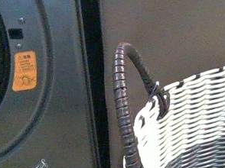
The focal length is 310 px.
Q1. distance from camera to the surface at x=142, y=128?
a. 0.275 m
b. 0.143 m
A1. a. 0.275 m

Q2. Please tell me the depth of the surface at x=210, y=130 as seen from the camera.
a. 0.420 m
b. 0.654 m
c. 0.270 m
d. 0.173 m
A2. a. 0.420 m

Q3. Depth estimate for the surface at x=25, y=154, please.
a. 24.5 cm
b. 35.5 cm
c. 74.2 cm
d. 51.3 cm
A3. d. 51.3 cm

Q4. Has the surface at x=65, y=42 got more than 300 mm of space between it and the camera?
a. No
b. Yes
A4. b. Yes

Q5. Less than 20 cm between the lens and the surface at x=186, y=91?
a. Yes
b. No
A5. b. No

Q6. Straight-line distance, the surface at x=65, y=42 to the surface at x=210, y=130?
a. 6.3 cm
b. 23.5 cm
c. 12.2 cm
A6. b. 23.5 cm

